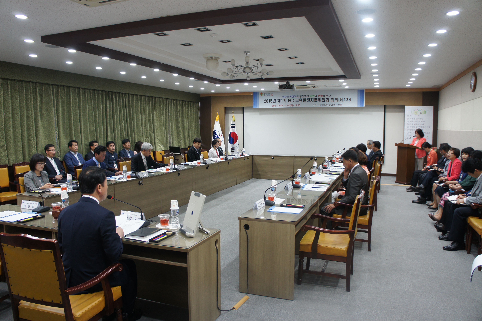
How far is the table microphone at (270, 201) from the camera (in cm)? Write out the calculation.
Opposite edges: (293, 174), (269, 205)
Actual span across the view ~ 42.8 cm
Apparent span = sqrt((293 - 269)**2 + (205 - 174)**2) = 39 px
Focal length ~ 360 px
Distance = focal length * actual span / apparent span = 360 * 42.8 / 39 = 395.1 cm
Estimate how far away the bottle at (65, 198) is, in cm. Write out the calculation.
Opposite edges: (63, 190), (66, 207)
Actual span across the view ~ 16.8 cm
Apparent span = sqrt((66 - 63)**2 + (207 - 190)**2) = 17 px
Distance = focal length * actual span / apparent span = 360 * 16.8 / 17 = 355.8 cm
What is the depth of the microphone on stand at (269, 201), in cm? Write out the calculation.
Opposite edges: (292, 174), (267, 205)
Actual span across the view ~ 43.4 cm
Apparent span = sqrt((292 - 267)**2 + (205 - 174)**2) = 40 px
Distance = focal length * actual span / apparent span = 360 * 43.4 / 40 = 390.6 cm
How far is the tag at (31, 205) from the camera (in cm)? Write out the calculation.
Opposite edges: (21, 203), (39, 205)
Actual span across the view ~ 19.5 cm
Apparent span = sqrt((39 - 21)**2 + (205 - 203)**2) = 18 px
Distance = focal length * actual span / apparent span = 360 * 19.5 / 18 = 390.0 cm
